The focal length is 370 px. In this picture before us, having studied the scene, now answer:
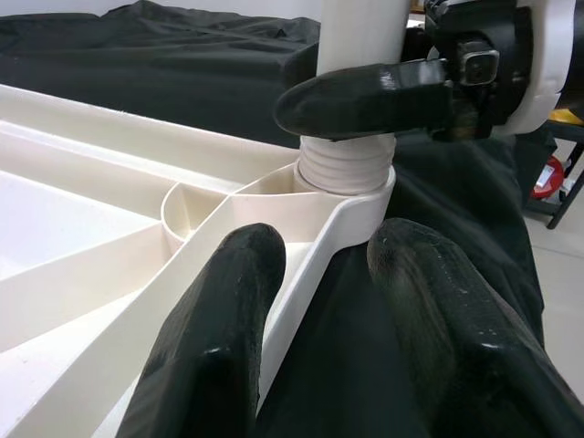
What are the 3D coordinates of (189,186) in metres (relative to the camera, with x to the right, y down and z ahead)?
(-0.052, -0.016, 0.187)

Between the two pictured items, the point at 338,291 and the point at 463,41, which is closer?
the point at 463,41

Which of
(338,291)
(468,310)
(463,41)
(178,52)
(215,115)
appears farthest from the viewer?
(178,52)

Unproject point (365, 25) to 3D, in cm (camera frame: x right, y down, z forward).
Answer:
(2.7, -7.4, 14.4)

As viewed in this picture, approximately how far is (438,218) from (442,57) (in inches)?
3.93

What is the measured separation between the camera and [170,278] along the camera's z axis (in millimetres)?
142

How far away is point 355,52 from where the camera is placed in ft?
0.49

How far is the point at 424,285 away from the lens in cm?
6.9

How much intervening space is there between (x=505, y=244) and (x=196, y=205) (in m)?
0.17

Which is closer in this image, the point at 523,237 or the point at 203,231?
the point at 203,231

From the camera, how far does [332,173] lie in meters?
0.18

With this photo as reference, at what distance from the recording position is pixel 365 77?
0.14 m

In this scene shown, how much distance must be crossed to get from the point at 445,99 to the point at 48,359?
175mm

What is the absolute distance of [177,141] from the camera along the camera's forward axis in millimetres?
233

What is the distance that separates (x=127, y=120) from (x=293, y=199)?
0.13 metres

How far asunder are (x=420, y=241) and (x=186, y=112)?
0.849 ft

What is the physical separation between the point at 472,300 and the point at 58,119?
0.29m

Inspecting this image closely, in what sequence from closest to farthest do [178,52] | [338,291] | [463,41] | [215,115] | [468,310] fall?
1. [468,310]
2. [463,41]
3. [338,291]
4. [215,115]
5. [178,52]

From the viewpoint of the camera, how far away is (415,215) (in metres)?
0.22

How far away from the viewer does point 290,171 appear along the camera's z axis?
0.20 m

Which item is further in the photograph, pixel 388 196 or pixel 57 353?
pixel 388 196

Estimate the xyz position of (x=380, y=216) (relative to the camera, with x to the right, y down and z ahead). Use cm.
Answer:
(4.5, -0.1, 19.6)

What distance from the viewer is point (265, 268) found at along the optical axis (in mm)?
83
